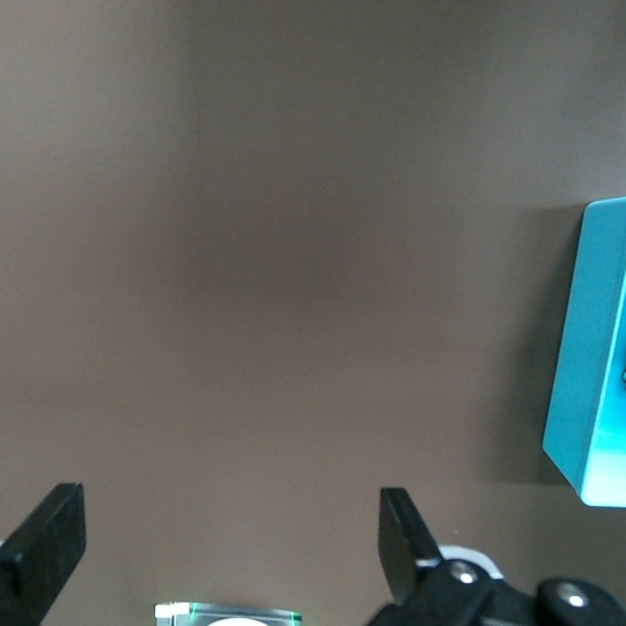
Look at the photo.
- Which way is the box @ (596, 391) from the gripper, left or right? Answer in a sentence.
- Compared with the jaws, the box @ (596, 391) is off to the right.
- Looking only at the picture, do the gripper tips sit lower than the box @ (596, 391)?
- Yes.
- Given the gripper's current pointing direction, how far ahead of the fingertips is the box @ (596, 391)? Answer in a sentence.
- The approach-axis offset between the TCP and the box @ (596, 391) is 28.2 cm.
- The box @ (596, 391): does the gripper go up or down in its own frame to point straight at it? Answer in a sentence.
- In the end effector's frame, the vertical direction toward the box @ (596, 391) is down.
